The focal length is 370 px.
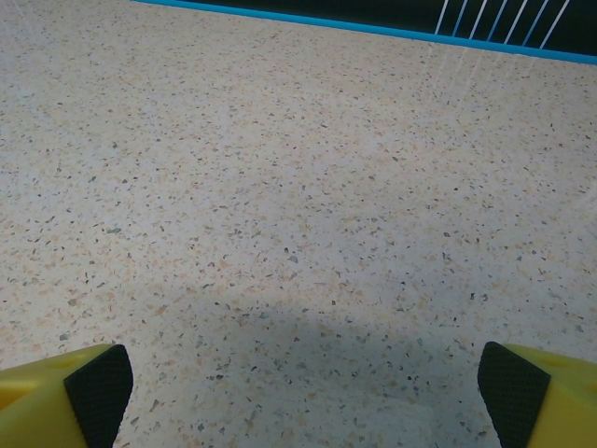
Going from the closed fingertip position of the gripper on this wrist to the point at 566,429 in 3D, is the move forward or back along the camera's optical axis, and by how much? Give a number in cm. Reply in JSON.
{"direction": "back", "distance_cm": 2.9}

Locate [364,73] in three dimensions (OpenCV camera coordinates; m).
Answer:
(0.056, -0.134, 0.315)

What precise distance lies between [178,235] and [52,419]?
0.14m

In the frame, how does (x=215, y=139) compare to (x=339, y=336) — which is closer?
(x=339, y=336)

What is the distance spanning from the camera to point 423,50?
0.34 m

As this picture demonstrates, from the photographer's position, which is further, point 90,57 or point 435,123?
point 90,57

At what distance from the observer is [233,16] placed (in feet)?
1.22

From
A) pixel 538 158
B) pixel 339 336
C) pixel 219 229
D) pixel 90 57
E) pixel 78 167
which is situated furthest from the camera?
pixel 90 57

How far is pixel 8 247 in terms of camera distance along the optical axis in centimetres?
19.1

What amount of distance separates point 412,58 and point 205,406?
0.33 meters

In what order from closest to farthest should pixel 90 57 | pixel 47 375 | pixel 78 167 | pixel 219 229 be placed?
pixel 47 375, pixel 219 229, pixel 78 167, pixel 90 57

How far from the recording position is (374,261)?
198 mm

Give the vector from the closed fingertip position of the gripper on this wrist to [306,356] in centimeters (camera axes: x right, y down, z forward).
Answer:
(0.2, 2.3, 7.2)

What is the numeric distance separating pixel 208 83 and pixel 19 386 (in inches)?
10.58

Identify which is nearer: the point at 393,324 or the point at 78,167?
the point at 393,324

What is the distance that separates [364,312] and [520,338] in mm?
76

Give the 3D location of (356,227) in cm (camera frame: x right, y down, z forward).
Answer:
(3.3, 0.0, 21.2)

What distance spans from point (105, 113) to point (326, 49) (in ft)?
0.66

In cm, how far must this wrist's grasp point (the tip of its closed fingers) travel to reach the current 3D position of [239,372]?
7.7

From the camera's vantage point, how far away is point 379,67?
32.2 centimetres

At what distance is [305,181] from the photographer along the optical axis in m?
0.23

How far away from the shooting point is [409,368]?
6.45 inches

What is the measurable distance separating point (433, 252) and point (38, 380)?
18.4 centimetres

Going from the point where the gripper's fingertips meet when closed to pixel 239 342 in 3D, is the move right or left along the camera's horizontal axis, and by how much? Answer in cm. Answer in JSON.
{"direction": "left", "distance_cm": 2.9}

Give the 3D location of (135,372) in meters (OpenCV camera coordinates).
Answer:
(-0.071, 0.063, 0.156)

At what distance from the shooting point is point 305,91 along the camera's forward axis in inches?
11.56

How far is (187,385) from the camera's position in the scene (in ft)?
0.51
